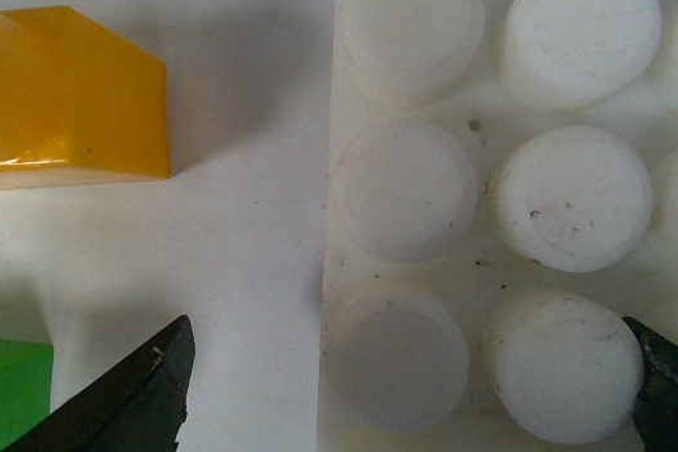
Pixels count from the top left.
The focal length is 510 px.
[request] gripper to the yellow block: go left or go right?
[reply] Aligning the TCP with the yellow block requires a shift to the left.
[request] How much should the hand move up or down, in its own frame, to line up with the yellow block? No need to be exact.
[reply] Aligning the fingers with the yellow block, as seen in the wrist camera, takes a vertical move of 0.04 meters up.
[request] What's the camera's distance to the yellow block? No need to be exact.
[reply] As far as I can tell, the yellow block is 0.09 meters from the camera.
